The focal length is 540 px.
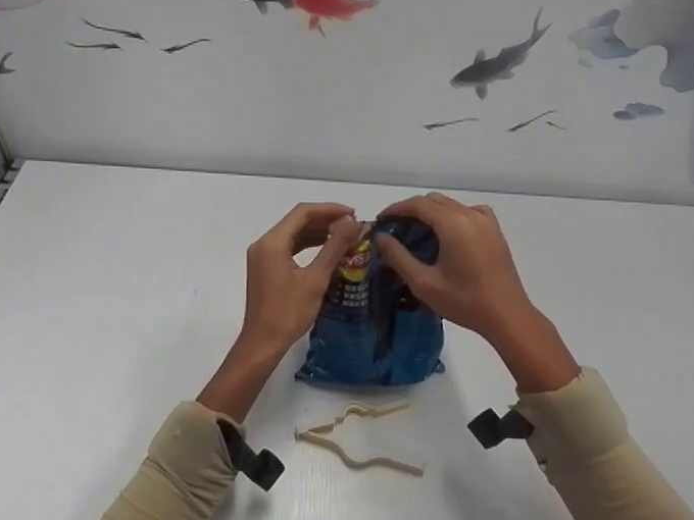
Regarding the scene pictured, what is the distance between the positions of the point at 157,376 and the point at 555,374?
1.351 feet

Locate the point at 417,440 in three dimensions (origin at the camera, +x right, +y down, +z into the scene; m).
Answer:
(0.073, 0.190, 0.583)

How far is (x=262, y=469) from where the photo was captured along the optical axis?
470mm

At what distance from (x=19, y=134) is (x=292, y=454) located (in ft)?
2.051

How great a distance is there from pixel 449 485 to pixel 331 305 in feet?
0.712

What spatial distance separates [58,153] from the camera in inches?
31.01

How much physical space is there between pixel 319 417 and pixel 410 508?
0.404 feet

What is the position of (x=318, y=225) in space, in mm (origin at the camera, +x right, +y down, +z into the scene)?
(-28, -32, 512)

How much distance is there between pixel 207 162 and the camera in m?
0.805

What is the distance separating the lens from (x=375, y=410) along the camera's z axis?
23.12 inches

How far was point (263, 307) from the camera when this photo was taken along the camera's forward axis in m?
0.463

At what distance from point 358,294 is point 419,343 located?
4.02 inches

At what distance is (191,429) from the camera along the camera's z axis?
420mm

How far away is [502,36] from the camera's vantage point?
2.374 ft

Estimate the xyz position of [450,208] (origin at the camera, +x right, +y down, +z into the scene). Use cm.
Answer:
(8.7, -4.4, 47.6)

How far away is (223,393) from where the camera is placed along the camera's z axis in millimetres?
437

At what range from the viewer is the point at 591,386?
43.6 centimetres

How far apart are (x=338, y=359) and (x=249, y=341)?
5.61 inches
